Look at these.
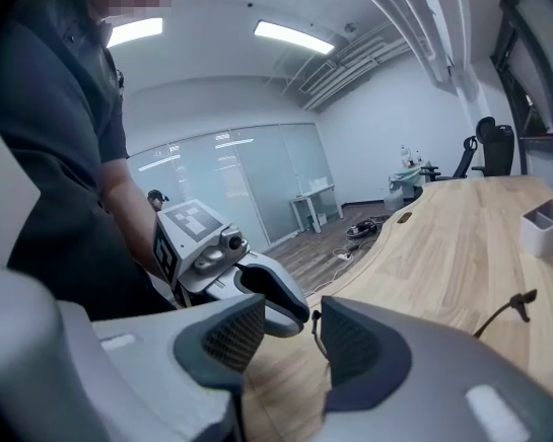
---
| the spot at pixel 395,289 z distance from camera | 0.23 m |
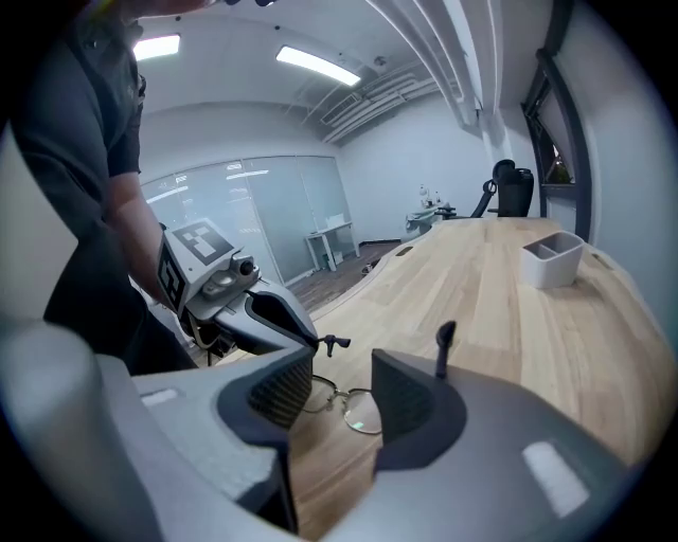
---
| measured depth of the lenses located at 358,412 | 0.14 m |
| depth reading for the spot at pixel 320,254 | 3.40 m |
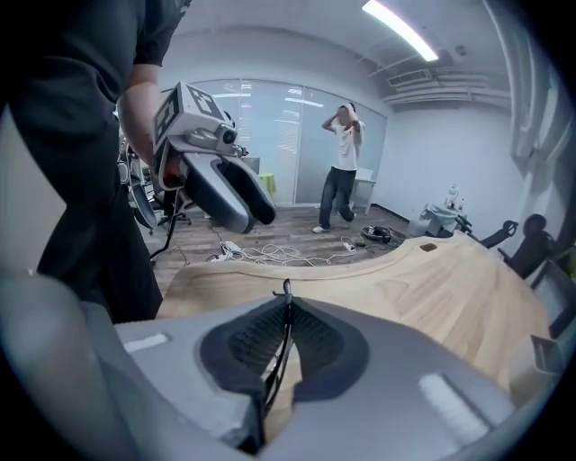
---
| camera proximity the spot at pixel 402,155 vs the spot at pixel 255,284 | the spot at pixel 255,284 |
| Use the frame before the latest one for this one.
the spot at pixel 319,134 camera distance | 3.13 m |
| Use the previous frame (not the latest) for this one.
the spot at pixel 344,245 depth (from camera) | 3.79 m |
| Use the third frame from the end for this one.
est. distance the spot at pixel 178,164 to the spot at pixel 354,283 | 2.98 m |
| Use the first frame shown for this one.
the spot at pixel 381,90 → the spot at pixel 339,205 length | 2.62 m |
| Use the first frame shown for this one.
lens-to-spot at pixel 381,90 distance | 2.01 m |
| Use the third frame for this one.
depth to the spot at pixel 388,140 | 2.65 m |
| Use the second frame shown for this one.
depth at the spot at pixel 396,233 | 3.47 m |
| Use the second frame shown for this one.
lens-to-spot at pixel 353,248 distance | 3.96 m |
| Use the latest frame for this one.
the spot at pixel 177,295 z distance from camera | 0.17 m |
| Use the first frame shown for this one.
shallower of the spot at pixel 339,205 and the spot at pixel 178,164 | the spot at pixel 178,164 |
